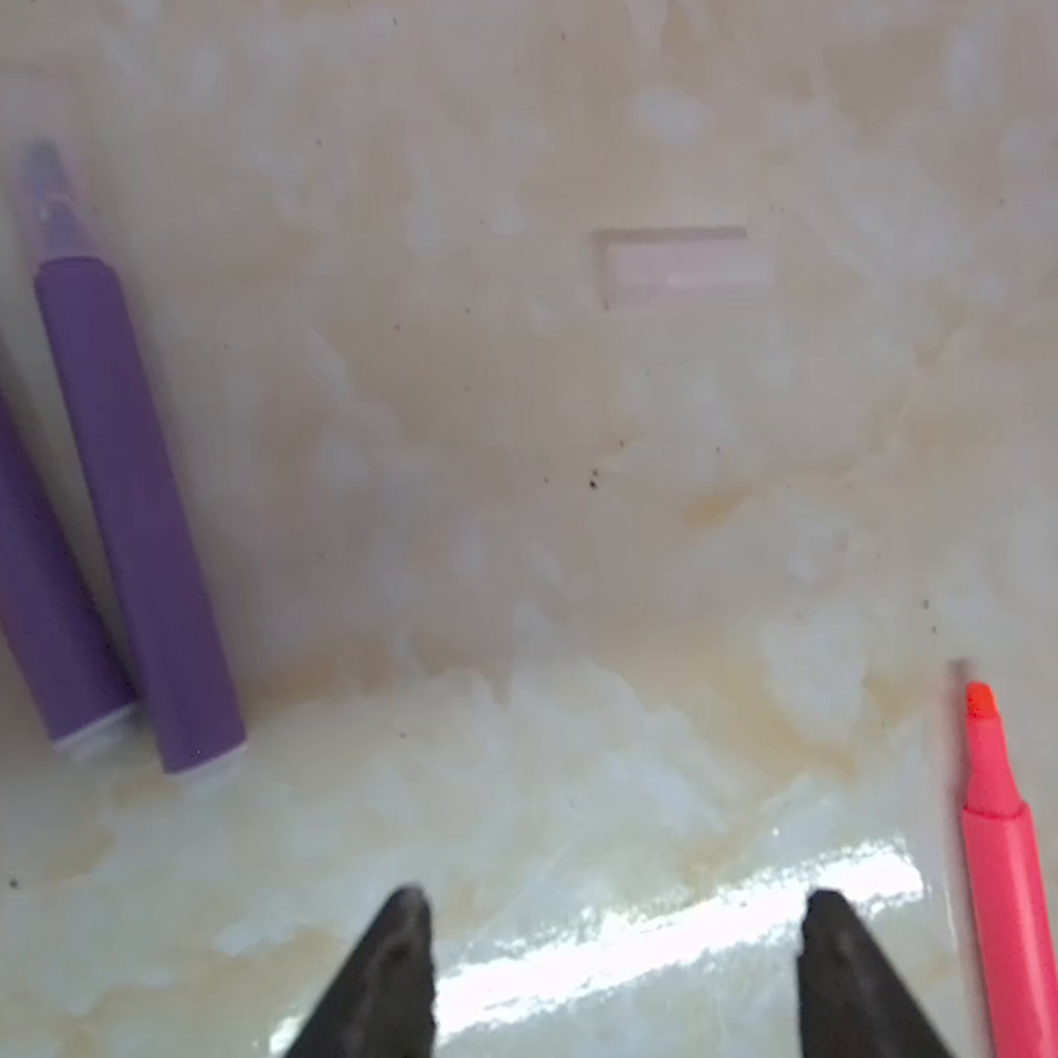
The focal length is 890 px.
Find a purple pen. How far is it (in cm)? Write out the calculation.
Position in the image: (126, 458)
Opposite edges: (20, 68), (207, 765)
Apparent size = sqrt((207 - 20)^2 + (765 - 68)^2) = 722 px
True size: about 13.8 cm
Depth = focal length * true size / apparent size = 890 * 13.8 / 722 = 17.0 cm
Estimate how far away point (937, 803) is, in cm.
20.4
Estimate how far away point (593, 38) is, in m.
0.205
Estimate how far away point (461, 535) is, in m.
0.191
